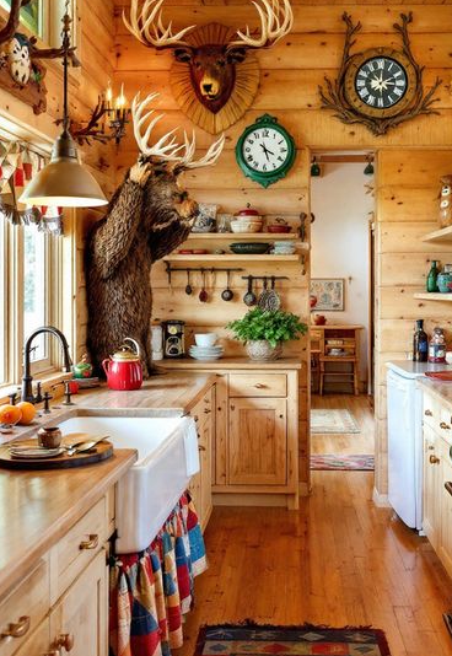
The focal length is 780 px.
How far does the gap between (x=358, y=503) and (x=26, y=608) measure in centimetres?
393

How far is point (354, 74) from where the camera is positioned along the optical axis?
5008 mm

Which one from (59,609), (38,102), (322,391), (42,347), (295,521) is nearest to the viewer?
(59,609)

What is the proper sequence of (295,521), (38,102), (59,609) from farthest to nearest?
1. (295,521)
2. (38,102)
3. (59,609)

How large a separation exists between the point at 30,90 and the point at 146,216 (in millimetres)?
1255

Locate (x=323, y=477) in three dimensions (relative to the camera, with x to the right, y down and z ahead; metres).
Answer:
(0.73, 1.11, 5.83)

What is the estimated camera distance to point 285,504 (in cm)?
499

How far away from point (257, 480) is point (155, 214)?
183cm

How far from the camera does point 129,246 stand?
13.4 feet

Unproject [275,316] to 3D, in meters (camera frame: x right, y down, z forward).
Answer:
(0.31, -0.07, 4.89)

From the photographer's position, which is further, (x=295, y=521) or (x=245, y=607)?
(x=295, y=521)

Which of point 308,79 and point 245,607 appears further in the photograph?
point 308,79

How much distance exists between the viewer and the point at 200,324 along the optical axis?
5.21 m

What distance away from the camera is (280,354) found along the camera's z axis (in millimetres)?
5108

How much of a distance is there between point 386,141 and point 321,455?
2.78 metres

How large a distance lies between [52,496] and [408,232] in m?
3.77

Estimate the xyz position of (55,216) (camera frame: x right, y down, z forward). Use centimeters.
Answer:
(-80, -53, 367)

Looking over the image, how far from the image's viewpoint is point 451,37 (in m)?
4.99

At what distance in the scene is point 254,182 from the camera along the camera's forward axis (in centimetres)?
511

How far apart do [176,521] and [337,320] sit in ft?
26.4

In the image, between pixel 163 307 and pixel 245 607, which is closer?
pixel 245 607

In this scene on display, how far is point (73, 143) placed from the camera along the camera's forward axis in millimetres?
2654

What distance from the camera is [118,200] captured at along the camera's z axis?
408 cm
